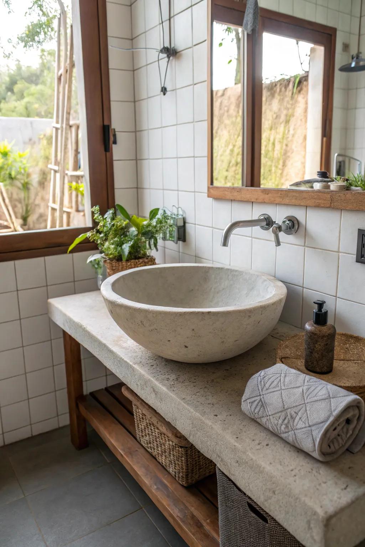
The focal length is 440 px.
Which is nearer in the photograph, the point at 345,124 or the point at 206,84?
the point at 345,124

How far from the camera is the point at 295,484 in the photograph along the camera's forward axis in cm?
71

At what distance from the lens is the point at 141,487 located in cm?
179

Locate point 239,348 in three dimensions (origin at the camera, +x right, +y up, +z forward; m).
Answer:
(0.14, -0.19, 1.09)

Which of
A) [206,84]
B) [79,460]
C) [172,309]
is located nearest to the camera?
[172,309]

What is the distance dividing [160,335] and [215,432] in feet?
0.86

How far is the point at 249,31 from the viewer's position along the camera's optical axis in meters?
1.43

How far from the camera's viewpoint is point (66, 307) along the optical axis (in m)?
1.75

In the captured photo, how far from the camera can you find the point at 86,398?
200 centimetres

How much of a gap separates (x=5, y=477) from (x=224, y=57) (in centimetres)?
187

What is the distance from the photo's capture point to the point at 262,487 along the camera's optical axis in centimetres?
76

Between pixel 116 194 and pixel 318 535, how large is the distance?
5.79 feet

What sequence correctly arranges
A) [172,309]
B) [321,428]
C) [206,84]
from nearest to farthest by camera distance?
[321,428] < [172,309] < [206,84]

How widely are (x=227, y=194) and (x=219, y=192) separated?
47 mm

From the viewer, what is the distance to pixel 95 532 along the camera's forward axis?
5.13 feet

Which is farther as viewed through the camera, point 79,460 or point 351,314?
point 79,460

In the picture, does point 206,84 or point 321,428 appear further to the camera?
point 206,84

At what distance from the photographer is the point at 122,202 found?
218 centimetres

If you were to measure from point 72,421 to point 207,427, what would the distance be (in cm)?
132

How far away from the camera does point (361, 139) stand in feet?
3.70

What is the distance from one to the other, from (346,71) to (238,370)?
81 centimetres

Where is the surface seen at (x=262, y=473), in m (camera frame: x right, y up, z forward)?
(0.14, -0.34, 0.76)

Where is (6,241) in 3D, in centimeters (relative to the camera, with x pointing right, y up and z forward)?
(-76, 14, 190)
